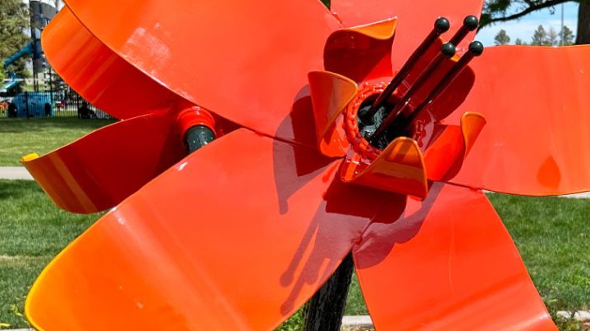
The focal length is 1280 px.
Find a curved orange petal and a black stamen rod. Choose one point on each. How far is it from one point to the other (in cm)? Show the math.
Curved orange petal: pixel (197, 265), depth ≈ 186.5 cm
Black stamen rod: pixel (410, 63), depth ≈ 197.9 cm
Offset across the image ≈ 43.9 cm
Depth offset = 197.9 - 186.5 = 11.4 cm
Distance = sqrt(offset across the image^2 + depth offset^2) = sqrt(43.9^2 + 11.4^2) = 45.4 cm
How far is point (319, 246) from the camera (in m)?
1.98
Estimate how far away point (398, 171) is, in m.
1.88
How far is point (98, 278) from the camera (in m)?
1.80
